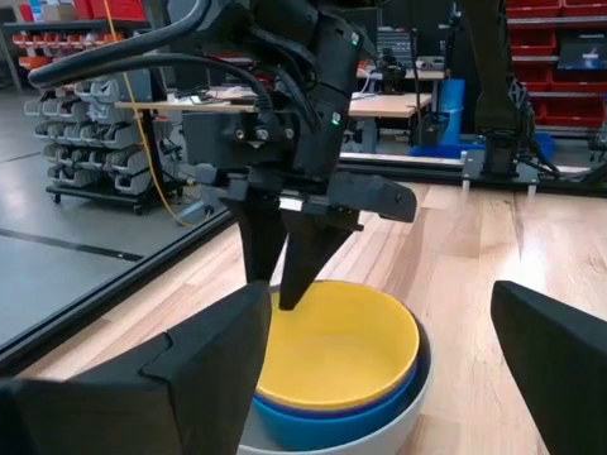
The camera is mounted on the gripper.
For the next grasp on the blue bowl at 300,434, shift left or shift right?
A. right
B. left
B
to reach the yellow plastic bowl at 345,340 do the jaws go right?
A. No
B. Yes
A
How far left or right, up or down, and forward or back must the fingertips move to reach the grey bowl at 398,429?
A. right: 1.7 cm, up: 11.7 cm, forward: 7.1 cm
B. right: 1.7 cm, down: 11.7 cm, forward: 7.1 cm
B
From this vantage point, how far off is the blue bowl at 300,434?
A. 38.9 cm
B. 12.6 cm
C. 68.3 cm
D. 22.2 cm
D
What's the along-axis gap between the gripper tips and the yellow plastic bowl at 345,340?
A. 16.6 cm
B. 10.7 cm
A
Should the gripper go up or down in the onboard camera view so it's aimed squarely at the blue bowl at 300,434?
A. down
B. up
A
